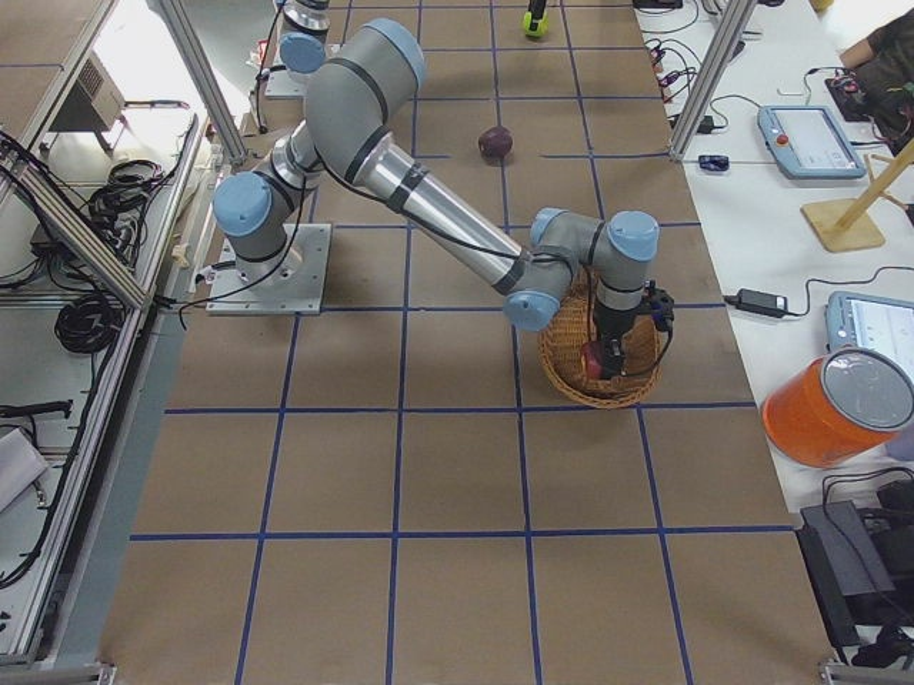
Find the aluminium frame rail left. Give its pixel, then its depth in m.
(49, 204), 1.529 m
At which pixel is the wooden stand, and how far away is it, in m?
(840, 224), 1.374 m
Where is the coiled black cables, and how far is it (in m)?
(86, 323), 1.992 m
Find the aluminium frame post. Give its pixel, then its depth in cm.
(731, 30), 110.1 cm
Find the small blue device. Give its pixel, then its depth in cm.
(706, 161), 149.5 cm
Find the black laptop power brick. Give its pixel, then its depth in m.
(769, 304), 1.248 m
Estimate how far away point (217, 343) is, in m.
1.145
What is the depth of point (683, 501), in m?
0.972
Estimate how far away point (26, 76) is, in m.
1.555
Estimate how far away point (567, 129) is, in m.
1.478
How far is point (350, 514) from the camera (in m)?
0.966
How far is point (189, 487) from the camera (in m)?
0.991
